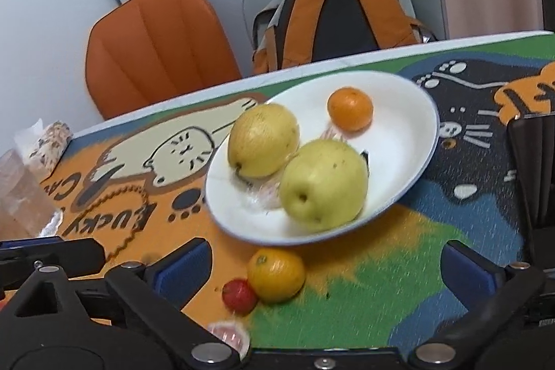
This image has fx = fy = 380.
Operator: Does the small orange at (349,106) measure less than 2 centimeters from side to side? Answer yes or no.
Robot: No
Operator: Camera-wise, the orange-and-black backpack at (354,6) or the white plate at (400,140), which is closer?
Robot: The white plate is closest.
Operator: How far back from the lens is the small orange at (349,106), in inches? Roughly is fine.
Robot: Its depth is about 14 inches.
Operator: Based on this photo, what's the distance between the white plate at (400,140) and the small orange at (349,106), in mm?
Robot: Roughly 56 millimeters in a straight line.
